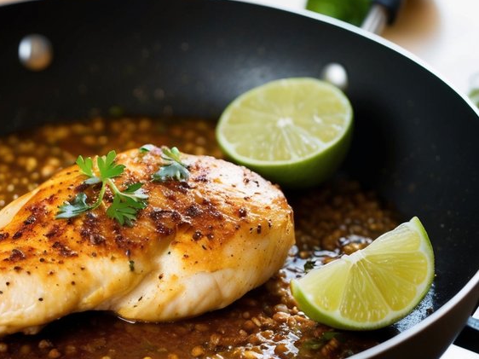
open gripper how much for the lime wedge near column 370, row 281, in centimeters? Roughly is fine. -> About 3 centimeters.
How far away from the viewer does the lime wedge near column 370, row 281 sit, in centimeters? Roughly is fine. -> About 78 centimeters.
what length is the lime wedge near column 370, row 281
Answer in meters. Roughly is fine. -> About 0.06 meters.
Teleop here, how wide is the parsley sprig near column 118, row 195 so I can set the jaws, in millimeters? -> About 30 millimeters.
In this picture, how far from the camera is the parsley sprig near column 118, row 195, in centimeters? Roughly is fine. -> About 81 centimeters.
